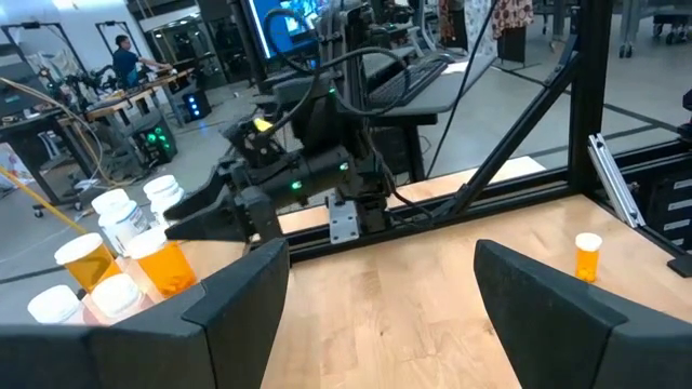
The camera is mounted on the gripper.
The left-right offset of the round white cap at [82, 244] with respect to the end effector is 30.3 cm left.
To be level with the round white cap at [82, 244], the gripper must still advance 24.2 cm.
